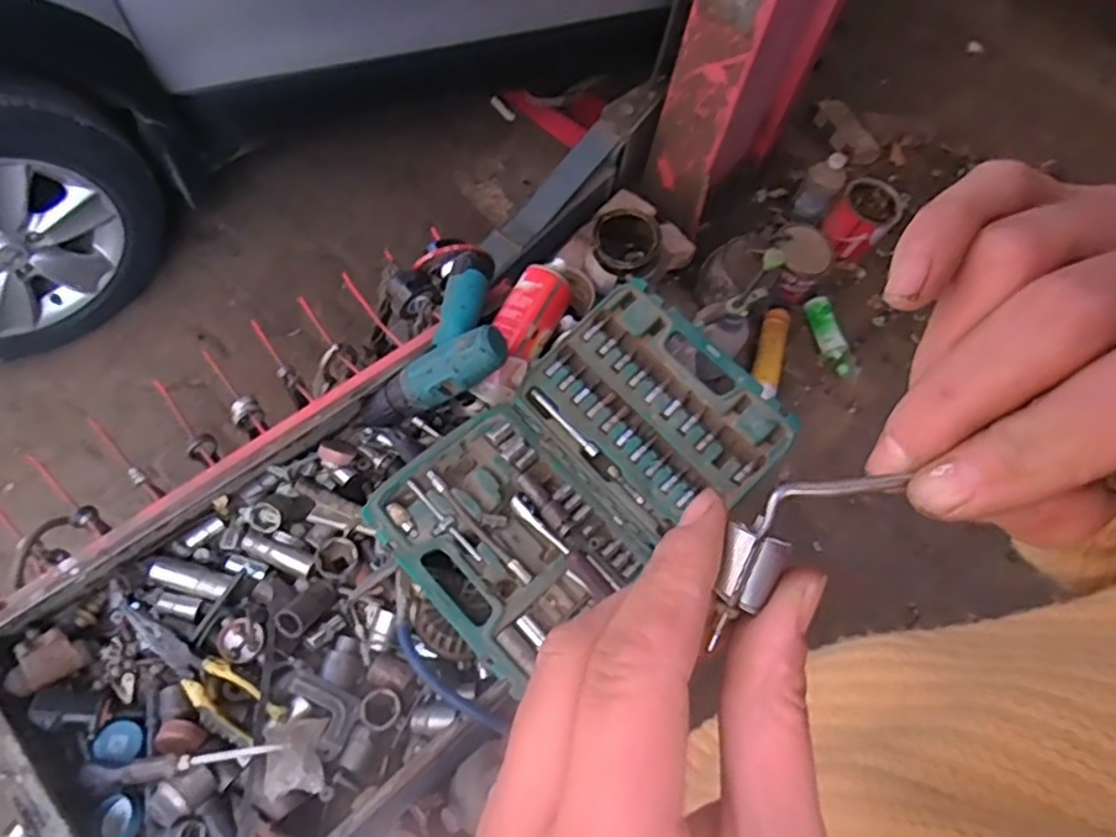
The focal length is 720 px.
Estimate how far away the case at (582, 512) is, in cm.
71.7
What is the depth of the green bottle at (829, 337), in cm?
177.6
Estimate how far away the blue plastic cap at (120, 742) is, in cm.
63.9
